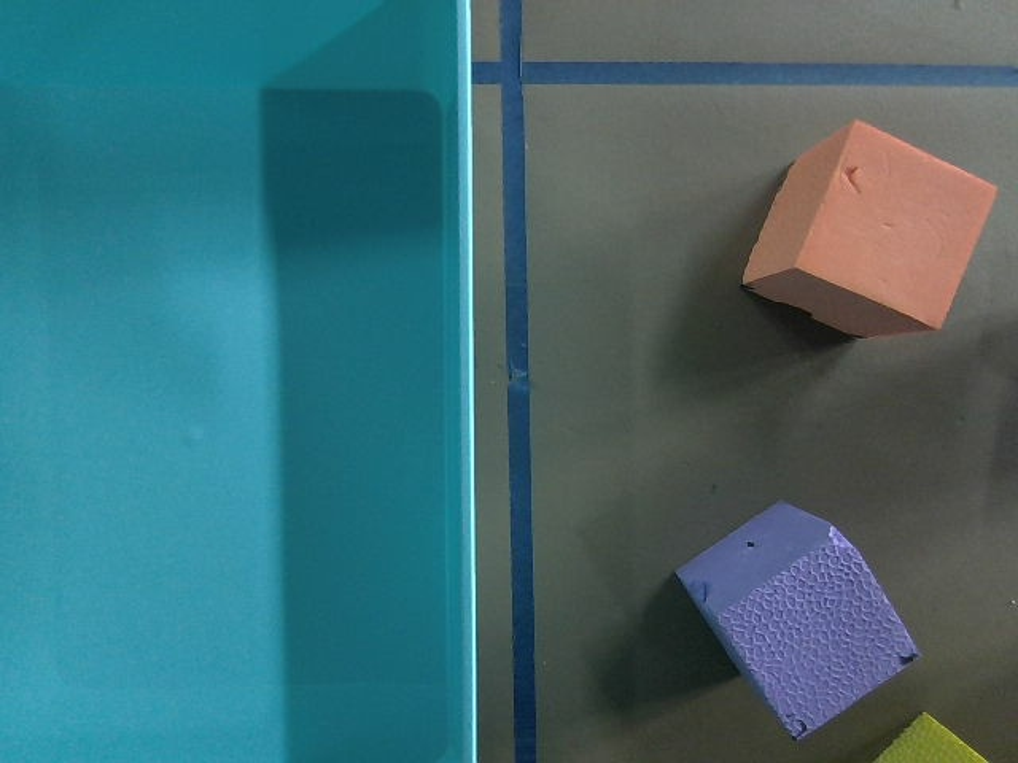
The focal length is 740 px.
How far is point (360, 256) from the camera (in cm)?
32.5
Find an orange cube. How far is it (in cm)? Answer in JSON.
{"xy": [875, 223], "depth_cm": 28.0}
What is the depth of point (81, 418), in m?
0.320
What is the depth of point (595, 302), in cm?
33.3
